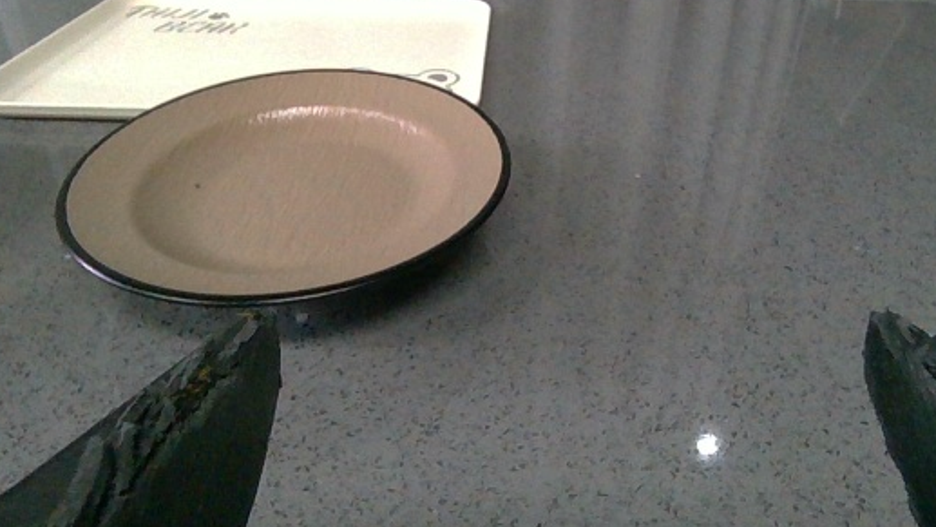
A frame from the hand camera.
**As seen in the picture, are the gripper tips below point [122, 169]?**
yes

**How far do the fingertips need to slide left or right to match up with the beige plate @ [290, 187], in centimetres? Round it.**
left 13

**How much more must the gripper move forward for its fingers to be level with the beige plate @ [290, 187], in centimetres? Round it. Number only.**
28

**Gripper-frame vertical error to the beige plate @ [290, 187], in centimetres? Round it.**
down 15

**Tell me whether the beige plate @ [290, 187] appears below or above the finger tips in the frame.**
above

